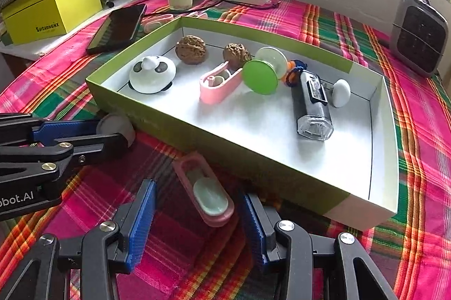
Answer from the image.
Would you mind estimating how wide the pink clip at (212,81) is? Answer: 2.6cm, roughly.
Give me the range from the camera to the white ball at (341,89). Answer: Its depth is about 15.1cm.
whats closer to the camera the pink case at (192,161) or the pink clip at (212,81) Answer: The pink case is nearer.
